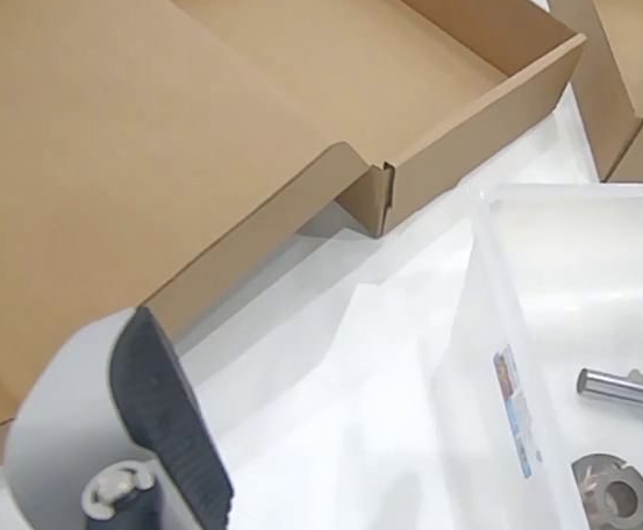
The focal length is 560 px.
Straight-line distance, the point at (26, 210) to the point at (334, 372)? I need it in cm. Close to 18.1 cm.
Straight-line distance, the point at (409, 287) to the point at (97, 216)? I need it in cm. Close to 17.6 cm.
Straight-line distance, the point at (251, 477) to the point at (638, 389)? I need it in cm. Close to 22.3 cm.
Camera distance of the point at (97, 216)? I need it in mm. It's about 302 mm away.
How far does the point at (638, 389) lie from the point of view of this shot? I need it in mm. Depth: 296 mm.
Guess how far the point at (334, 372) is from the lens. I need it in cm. About 31.0 cm from the camera.
